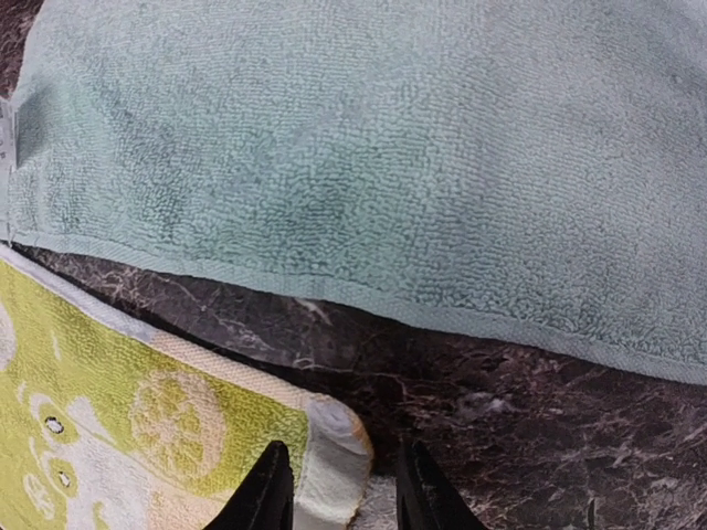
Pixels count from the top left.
How far back from the lens is the spot at (393, 210) (centimetres)? Roughly is fine. Write numbers in words.
Answer:
Ten centimetres.
the depth at the spot at (530, 389) (centimetres)? Roughly is fine. Write numbers in words.
Answer:
Ten centimetres.
At what distance from the camera does the spot at (595, 354) appear (centimetres)? Roughly is fine. Write numbers in words.
Answer:
Nine centimetres.
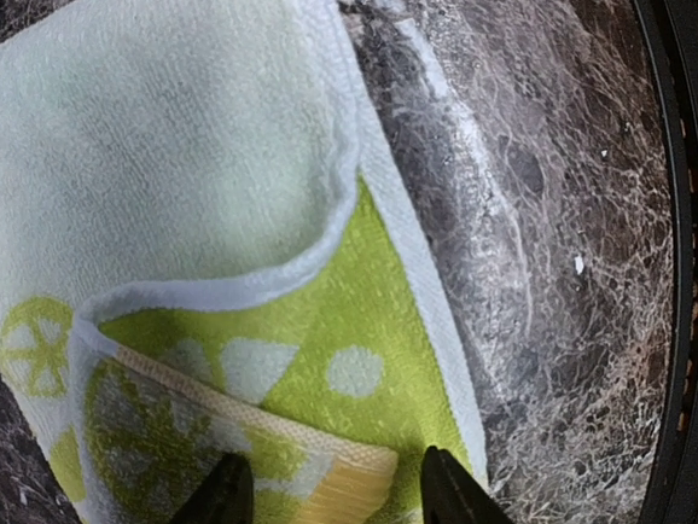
How far back from the lens is the spot at (395, 277) (centimetres)? Roughly is fine. Write numbers in words.
Answer:
Ten centimetres.
the depth at the spot at (431, 383) (centimetres)? Roughly is fine. Write numbers in words.
Answer:
Ten centimetres.
At what distance from the camera does the spot at (451, 484) appear (centimetres)? Roughly is fine. Write numbers in words.
Answer:
Seven centimetres.
